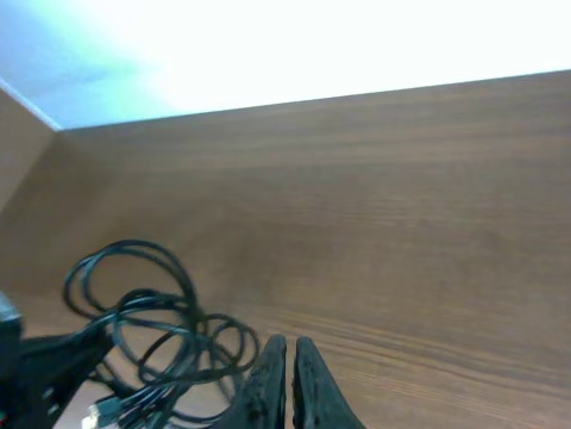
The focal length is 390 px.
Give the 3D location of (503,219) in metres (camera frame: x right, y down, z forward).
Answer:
(0.253, 0.006, 0.440)

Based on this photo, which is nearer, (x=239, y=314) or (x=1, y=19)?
(x=239, y=314)

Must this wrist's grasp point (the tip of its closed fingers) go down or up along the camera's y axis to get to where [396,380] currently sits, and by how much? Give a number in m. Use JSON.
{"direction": "down", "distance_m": 0.137}

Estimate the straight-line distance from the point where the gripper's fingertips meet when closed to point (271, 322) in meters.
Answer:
0.41

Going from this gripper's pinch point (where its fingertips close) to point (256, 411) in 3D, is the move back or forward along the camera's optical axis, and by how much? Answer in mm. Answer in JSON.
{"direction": "back", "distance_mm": 35}

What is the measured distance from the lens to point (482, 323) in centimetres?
39.2

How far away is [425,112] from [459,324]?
0.32 m

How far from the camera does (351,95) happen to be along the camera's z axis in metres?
0.66

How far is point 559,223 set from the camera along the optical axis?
1.356 ft

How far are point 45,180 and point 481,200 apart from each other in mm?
922

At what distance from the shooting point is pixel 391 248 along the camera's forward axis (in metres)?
0.48

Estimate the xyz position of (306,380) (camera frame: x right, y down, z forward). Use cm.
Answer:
(0.4, 3.0, 6.9)

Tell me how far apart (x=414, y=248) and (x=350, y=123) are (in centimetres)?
25.0

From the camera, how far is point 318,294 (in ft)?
1.58

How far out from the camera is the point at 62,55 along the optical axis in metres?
0.77

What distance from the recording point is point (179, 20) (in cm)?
61.9

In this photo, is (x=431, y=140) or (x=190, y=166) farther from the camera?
(x=190, y=166)

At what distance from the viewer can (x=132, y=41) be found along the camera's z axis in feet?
2.25

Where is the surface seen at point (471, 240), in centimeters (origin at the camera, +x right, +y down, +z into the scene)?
(21.6, 3.0, 44.2)

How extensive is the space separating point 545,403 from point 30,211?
0.98m

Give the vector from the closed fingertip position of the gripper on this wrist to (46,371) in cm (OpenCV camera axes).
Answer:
(-17.0, 7.6, 17.9)

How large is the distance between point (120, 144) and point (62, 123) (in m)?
0.26

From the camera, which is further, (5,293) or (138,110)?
(138,110)

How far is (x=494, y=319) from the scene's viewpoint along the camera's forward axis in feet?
1.28

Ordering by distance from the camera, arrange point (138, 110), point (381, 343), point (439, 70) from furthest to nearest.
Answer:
point (138, 110)
point (439, 70)
point (381, 343)

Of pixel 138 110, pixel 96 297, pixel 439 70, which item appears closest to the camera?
pixel 439 70

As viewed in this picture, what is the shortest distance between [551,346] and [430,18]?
0.42 metres
